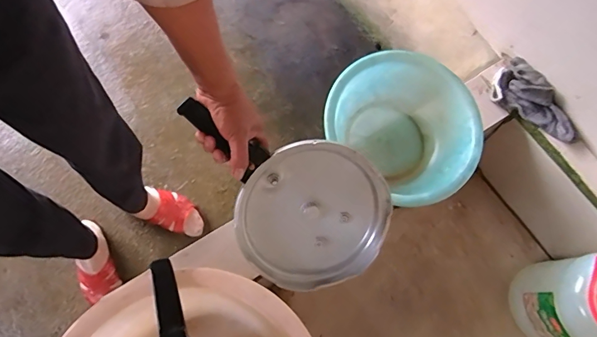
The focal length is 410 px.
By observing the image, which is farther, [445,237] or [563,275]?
[445,237]

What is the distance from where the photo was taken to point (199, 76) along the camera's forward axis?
1.592 feet

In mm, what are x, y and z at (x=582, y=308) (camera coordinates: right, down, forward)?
(496, 244, 713)

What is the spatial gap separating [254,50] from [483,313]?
37.07 inches

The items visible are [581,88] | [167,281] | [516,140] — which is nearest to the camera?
[167,281]

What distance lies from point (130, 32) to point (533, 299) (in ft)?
4.08

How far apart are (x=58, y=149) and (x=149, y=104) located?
1.755 ft

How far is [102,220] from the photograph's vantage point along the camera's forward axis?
1.05 meters

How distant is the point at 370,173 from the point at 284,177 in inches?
4.91

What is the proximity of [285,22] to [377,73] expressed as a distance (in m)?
0.64

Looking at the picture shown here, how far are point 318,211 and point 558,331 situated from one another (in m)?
0.52

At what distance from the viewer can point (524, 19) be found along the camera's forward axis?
2.563 feet

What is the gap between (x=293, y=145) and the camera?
0.55m

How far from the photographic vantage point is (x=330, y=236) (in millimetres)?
625

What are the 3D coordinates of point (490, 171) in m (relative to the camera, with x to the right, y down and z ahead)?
(0.457, 0.006, 0.970)

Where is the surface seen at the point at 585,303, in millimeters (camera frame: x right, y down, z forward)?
(499, 235, 710)

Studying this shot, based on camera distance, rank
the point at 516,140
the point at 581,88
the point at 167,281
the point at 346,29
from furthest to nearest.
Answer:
the point at 346,29 > the point at 516,140 > the point at 581,88 > the point at 167,281

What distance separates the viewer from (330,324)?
2.965 ft

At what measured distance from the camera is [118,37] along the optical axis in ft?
3.99

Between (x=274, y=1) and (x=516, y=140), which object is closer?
(x=516, y=140)

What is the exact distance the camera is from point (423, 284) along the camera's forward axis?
913mm

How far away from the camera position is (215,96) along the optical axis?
49.6cm

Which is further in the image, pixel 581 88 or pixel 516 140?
pixel 516 140
